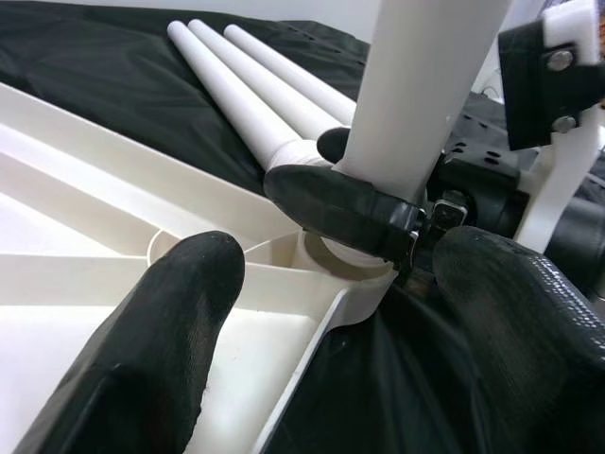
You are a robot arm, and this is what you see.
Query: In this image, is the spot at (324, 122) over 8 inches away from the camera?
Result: Yes
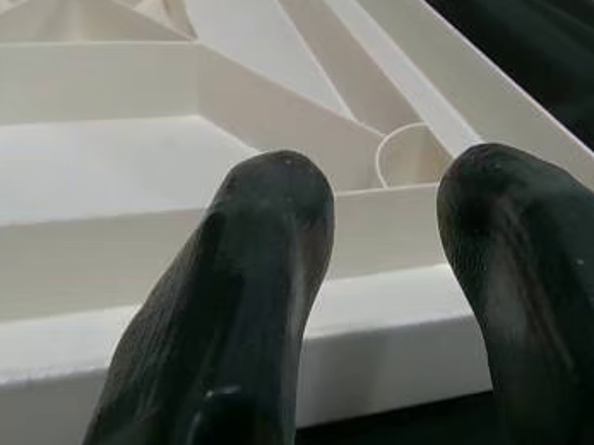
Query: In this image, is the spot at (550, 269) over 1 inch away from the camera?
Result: Yes
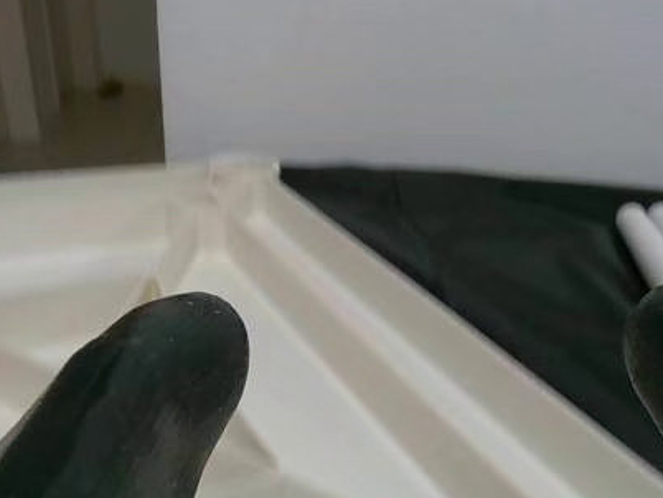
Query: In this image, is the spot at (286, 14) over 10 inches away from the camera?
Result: Yes
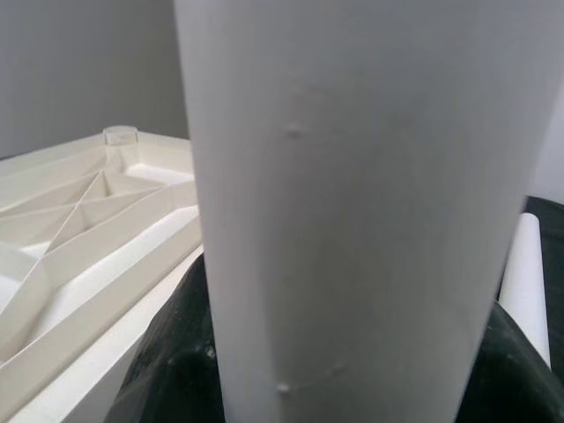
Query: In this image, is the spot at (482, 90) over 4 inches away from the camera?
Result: No
